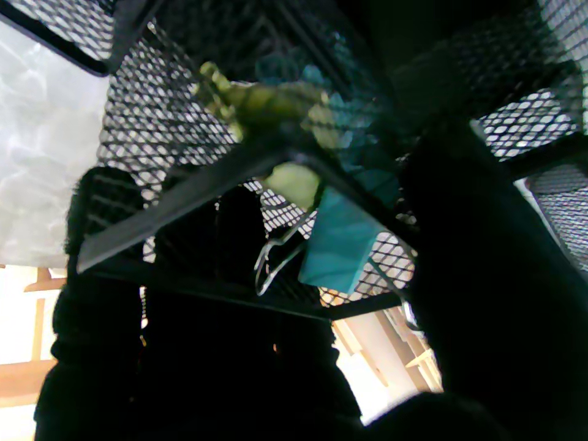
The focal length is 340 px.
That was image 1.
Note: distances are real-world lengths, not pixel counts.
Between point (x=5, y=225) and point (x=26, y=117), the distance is 11.1 cm.
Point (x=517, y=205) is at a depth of 6.9 cm.
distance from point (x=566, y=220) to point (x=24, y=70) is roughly 33.7 cm
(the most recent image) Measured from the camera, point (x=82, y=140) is 15.1 cm away.
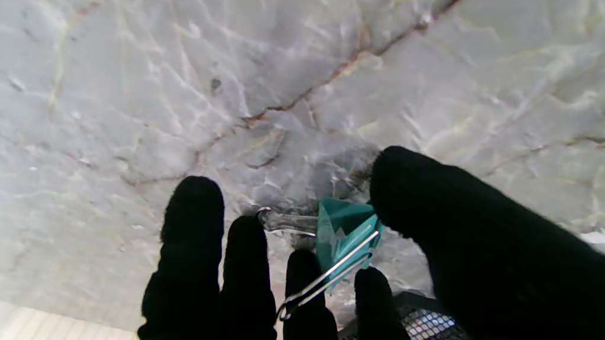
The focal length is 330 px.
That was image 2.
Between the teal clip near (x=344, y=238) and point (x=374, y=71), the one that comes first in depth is point (x=374, y=71).
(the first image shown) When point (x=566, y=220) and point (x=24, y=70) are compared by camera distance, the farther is point (x=566, y=220).
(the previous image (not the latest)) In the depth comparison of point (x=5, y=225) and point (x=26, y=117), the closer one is point (x=26, y=117).
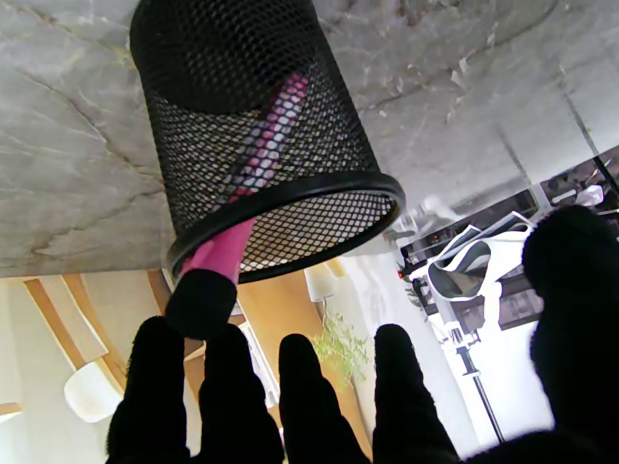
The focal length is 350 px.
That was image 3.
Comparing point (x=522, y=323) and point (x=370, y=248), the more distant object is point (x=522, y=323).
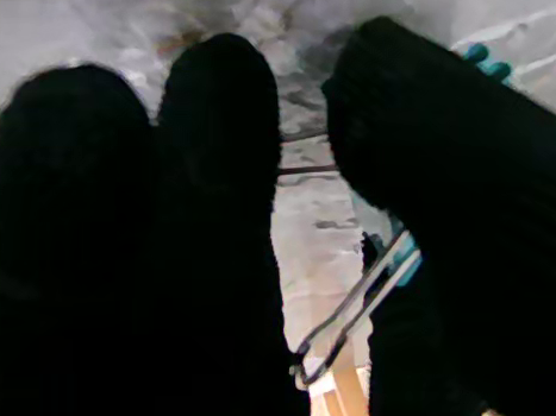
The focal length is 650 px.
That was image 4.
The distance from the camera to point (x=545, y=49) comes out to 11.6 cm.
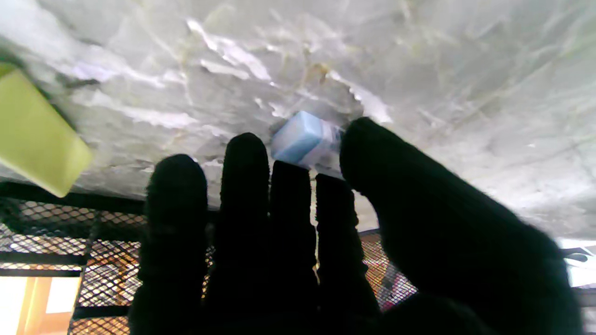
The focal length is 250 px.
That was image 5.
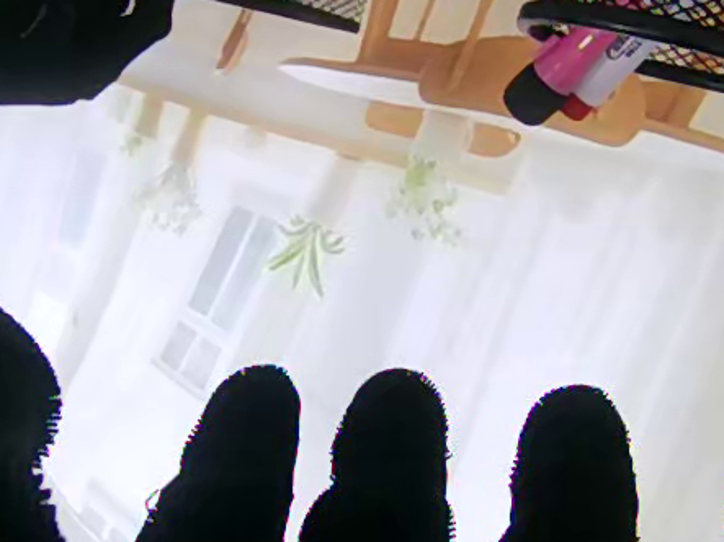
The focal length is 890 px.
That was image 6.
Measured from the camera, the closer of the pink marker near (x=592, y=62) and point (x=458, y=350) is the pink marker near (x=592, y=62).
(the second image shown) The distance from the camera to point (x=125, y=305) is 30.6 cm.
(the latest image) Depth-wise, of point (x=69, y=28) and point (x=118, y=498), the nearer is point (x=69, y=28).
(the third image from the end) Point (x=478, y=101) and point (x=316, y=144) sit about 6.4 cm from each other.
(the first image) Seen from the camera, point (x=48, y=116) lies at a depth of 13.5 cm.
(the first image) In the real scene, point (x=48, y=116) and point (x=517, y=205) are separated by 17.0 cm, point to point.
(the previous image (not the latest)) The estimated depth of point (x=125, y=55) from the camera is 6.6 cm.
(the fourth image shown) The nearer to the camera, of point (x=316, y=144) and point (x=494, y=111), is point (x=494, y=111).
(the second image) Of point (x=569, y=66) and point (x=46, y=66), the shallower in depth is point (x=569, y=66).
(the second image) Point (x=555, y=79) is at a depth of 8.4 cm.
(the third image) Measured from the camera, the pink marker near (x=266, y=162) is 10.6 cm away.
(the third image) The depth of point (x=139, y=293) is 38.8 cm.
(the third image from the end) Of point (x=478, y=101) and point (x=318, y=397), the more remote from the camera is point (x=318, y=397).
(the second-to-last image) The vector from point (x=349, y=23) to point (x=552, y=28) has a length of 5.3 cm.
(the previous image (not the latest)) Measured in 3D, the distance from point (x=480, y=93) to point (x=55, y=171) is 15.2 cm.
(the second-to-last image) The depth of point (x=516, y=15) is 6.0 cm.
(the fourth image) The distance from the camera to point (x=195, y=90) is 9.7 cm.
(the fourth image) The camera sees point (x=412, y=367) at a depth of 13.8 cm.
